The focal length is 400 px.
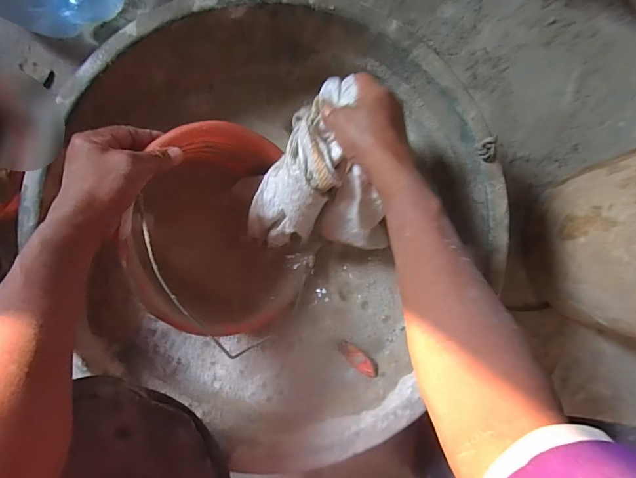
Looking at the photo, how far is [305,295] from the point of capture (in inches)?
21.38

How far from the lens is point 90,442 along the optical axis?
0.286 m

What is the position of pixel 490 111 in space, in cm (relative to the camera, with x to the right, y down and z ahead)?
(28.7, -21.2, 65.7)

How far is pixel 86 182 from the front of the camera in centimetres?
34.5

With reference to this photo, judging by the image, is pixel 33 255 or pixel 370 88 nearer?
pixel 33 255

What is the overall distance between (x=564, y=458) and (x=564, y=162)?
1.880 feet

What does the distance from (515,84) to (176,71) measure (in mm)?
530

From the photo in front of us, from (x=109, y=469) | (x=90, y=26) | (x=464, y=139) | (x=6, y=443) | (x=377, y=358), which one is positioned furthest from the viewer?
(x=90, y=26)

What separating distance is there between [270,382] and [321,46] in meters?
0.435

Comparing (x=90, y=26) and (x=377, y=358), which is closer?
(x=377, y=358)

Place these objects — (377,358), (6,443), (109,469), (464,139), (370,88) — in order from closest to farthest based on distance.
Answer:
(6,443) → (109,469) → (370,88) → (464,139) → (377,358)

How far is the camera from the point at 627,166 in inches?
18.98

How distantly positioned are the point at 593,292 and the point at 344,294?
32.8cm

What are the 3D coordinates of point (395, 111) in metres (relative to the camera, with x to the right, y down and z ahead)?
(0.076, -0.124, 0.386)

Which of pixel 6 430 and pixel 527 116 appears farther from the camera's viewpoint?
pixel 527 116

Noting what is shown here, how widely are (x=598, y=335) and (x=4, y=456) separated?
30.90 inches

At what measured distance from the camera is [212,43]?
0.477 m

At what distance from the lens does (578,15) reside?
658 millimetres

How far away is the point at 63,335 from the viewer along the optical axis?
291 millimetres

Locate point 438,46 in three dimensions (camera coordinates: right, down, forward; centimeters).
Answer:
(20.0, -31.8, 65.6)

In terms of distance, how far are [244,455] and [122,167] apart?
12.69 inches

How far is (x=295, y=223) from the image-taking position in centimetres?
45.6

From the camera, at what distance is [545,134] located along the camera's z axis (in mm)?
659
